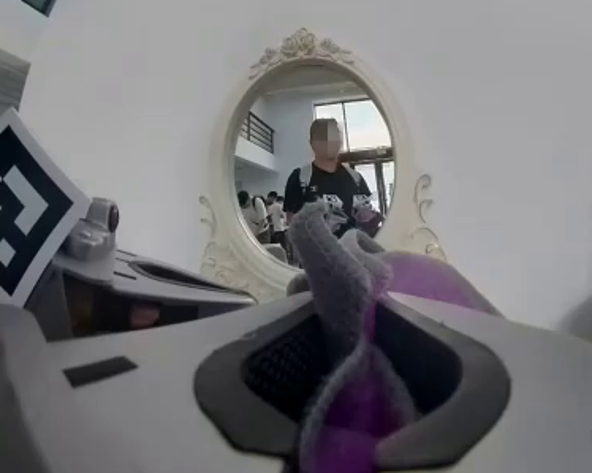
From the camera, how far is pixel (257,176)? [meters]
0.672
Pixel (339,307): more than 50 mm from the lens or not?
Yes
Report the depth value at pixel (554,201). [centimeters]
41.5
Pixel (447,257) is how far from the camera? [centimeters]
51.5
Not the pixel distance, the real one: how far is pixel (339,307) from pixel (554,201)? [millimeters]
754
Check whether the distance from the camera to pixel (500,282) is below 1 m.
Yes
